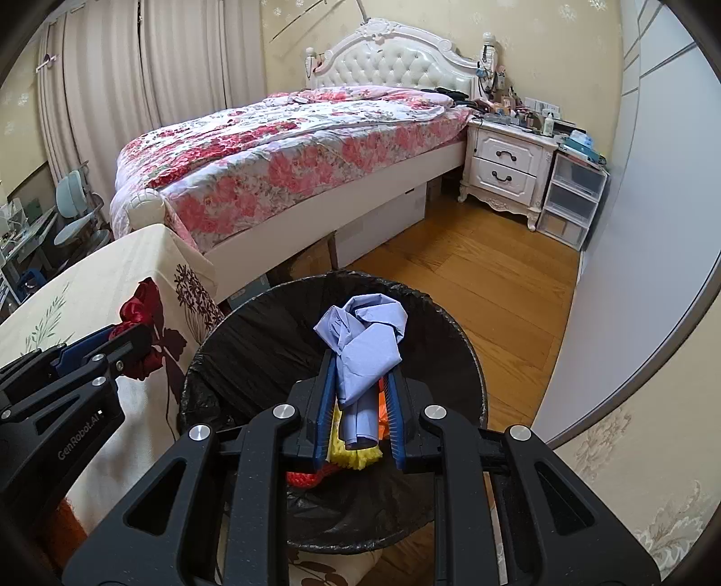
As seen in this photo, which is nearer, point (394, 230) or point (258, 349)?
point (258, 349)

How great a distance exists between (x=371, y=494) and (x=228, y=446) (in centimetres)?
20.1

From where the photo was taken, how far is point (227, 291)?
0.766 m

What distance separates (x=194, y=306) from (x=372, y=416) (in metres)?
0.328

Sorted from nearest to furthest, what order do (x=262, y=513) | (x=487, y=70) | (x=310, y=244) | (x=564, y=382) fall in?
1. (x=262, y=513)
2. (x=564, y=382)
3. (x=310, y=244)
4. (x=487, y=70)

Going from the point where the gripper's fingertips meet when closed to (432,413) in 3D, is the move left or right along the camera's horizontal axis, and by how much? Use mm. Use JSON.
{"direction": "right", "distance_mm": 20}

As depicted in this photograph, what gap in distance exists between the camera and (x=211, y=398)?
227 mm

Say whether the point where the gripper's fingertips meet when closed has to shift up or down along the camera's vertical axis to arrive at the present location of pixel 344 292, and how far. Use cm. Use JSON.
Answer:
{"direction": "up", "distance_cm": 3.5}

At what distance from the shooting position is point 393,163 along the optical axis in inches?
41.56

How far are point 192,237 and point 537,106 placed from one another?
202.9 cm

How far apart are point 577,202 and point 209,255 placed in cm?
176.6

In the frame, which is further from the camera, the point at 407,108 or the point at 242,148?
the point at 407,108

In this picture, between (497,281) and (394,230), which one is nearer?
(497,281)

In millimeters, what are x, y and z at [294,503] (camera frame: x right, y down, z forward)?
(-59, 187, 187)

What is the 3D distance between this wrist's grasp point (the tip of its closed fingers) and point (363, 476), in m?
0.179

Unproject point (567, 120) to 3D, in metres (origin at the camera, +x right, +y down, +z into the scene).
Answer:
(1.341, -1.113, 1.179)

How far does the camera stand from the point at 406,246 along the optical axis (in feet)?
4.376

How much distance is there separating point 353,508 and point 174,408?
0.176m

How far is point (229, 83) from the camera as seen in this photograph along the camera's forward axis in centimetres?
211.5

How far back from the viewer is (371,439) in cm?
9.2

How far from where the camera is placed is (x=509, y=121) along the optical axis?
127.7 cm

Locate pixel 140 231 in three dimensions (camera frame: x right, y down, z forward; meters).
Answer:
(-0.326, -0.087, 0.307)

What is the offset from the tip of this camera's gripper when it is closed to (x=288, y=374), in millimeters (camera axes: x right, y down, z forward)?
(-87, 62, 180)

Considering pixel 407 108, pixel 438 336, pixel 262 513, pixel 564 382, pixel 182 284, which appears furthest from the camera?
pixel 407 108

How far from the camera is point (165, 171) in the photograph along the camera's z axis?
1.687 feet

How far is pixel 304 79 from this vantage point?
235.5 centimetres

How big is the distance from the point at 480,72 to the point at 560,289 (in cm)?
147.0
